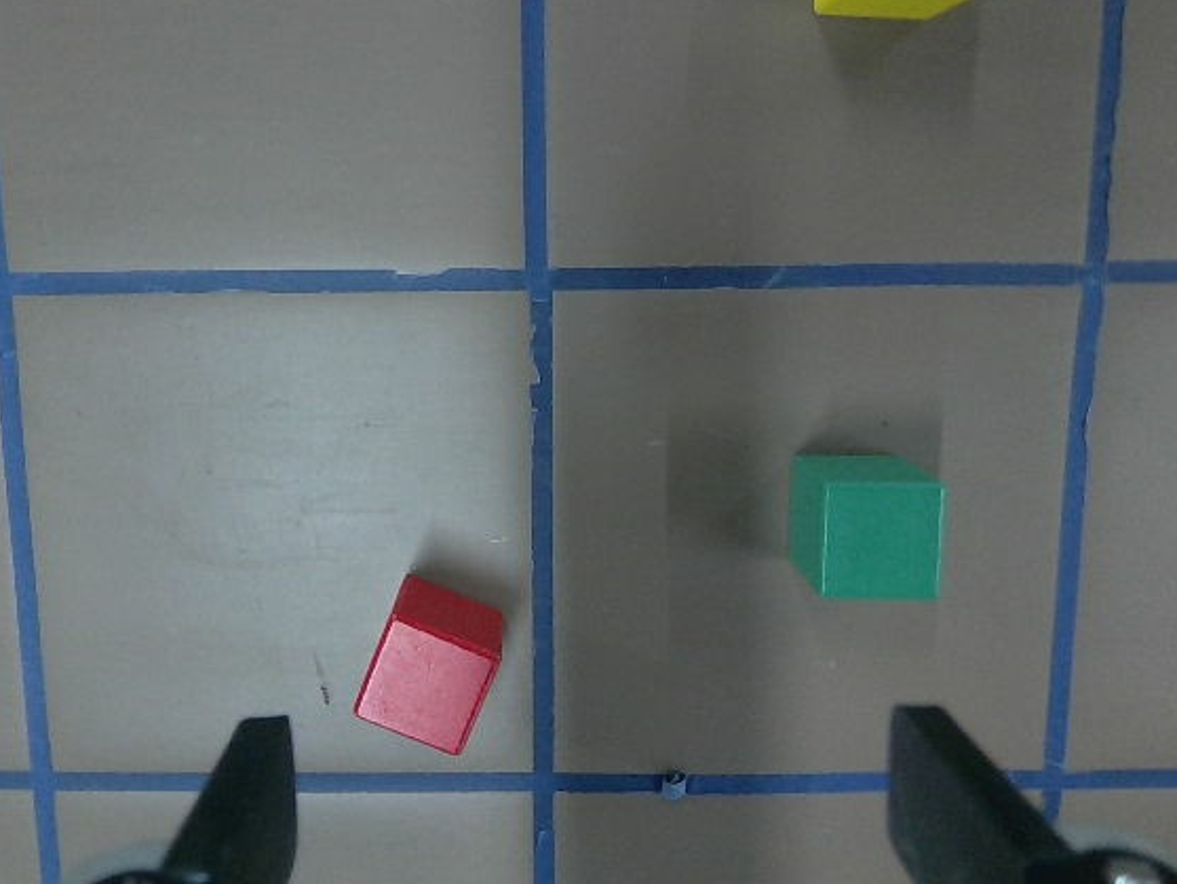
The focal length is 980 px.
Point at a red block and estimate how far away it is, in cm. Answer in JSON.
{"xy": [439, 652], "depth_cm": 40.6}
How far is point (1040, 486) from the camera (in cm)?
43.9
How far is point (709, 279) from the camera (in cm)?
42.8
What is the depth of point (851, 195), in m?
0.422
